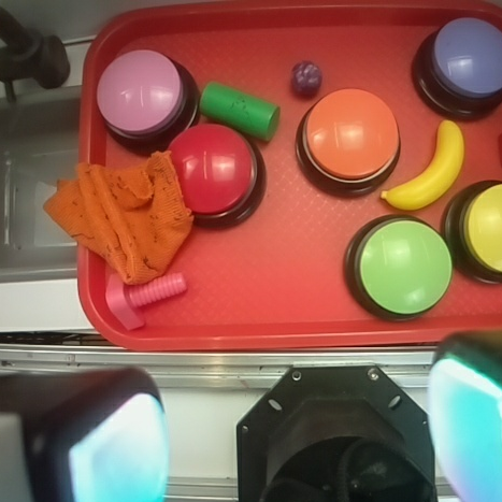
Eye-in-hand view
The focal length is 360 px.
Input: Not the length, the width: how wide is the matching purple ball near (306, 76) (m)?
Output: 0.026 metres
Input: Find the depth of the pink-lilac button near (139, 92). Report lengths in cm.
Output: 27.6 centimetres
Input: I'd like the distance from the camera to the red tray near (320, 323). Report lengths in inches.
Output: 11.7 inches
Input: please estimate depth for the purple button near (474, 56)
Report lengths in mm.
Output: 280 millimetres
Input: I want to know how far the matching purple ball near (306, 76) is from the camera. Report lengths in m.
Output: 0.287 metres
